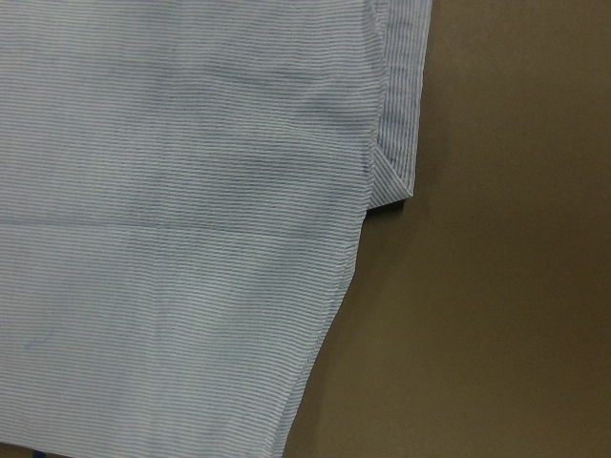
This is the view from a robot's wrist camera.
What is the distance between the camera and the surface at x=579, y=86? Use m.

Looks like 0.282m.

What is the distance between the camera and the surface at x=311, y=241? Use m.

Looks like 0.283m.

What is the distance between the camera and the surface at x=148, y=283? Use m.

Looks like 0.289m.

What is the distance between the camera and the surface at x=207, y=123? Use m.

Looks like 0.285m.

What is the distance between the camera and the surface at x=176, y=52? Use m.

Looks like 0.288m.

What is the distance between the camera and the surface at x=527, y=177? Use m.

Looks like 0.283m.

